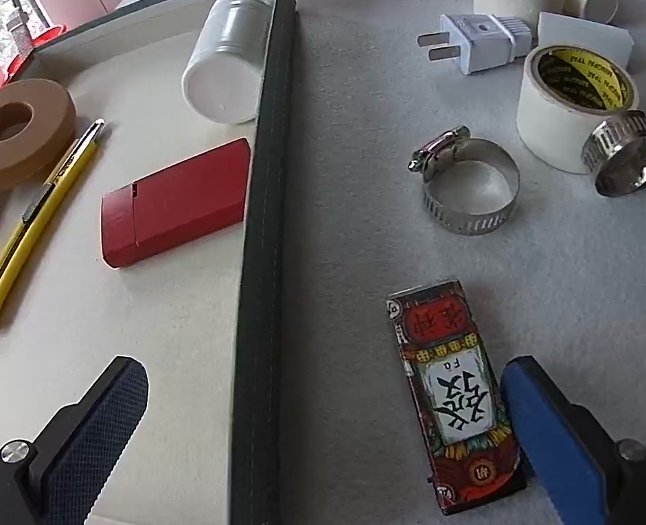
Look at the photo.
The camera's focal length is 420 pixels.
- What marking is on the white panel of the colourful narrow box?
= It has large black East Asian-style characters on it.
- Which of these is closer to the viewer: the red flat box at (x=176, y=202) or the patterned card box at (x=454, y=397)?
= patterned card box
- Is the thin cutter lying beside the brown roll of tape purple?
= No, the cutter beside the brown tape is yellow.
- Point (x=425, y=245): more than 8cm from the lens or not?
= yes
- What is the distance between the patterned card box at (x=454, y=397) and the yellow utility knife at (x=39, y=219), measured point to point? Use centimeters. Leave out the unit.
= 19.9
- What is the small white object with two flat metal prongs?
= A plug-in power adapter.
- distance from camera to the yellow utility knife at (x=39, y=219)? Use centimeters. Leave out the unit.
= 17.7
